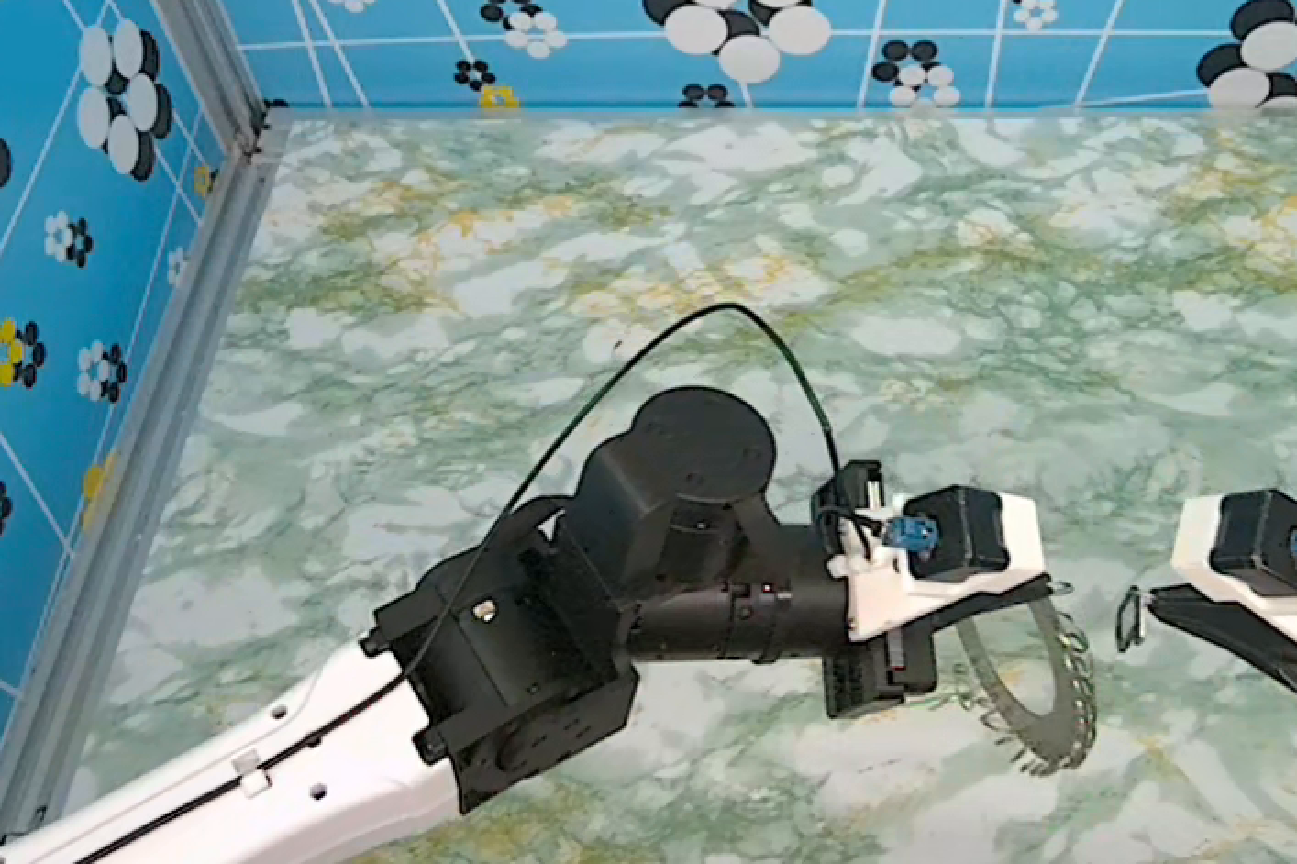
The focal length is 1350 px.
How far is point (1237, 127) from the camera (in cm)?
122.1
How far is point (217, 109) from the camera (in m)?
1.220
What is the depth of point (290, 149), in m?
1.206
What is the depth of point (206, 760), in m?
0.465
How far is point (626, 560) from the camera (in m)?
0.492
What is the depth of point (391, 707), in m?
0.483
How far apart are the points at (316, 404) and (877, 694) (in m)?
0.638
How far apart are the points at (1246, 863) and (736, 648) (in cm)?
45.7
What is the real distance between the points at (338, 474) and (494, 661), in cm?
54.7
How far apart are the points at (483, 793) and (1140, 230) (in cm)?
78.5
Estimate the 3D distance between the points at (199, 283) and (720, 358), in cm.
47.0
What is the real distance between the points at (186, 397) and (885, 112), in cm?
64.2
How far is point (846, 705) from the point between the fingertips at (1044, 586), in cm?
10.9
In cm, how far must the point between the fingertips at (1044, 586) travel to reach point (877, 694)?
11.2
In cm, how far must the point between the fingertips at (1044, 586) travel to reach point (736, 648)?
15.3
